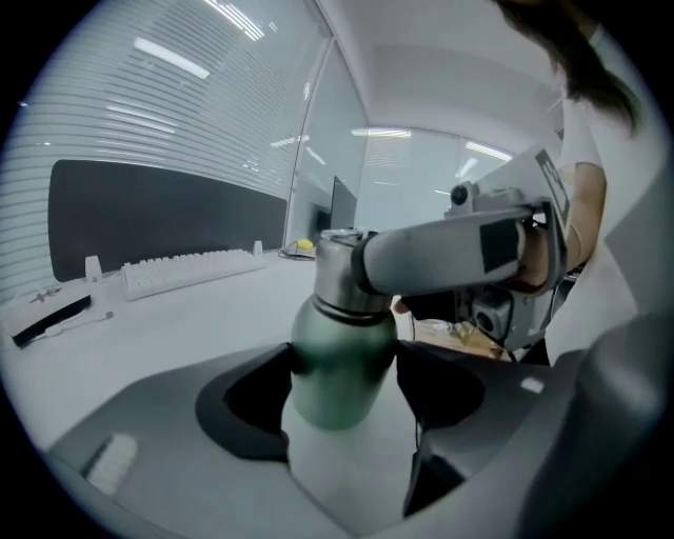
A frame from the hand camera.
Of the green bottle at (343,358) and point (335,192), the one nearer the lens is the green bottle at (343,358).
The distance from the camera to point (356,336) is 8.5 cm.
In terms of distance to the camera, between point (250,264) and point (296,266) the larger belongs to point (296,266).
A string stretched from point (250,264) to the green bottle at (343,358) would measure 40.6 cm.
The camera sees point (422,130) at a depth of 144.7 cm.
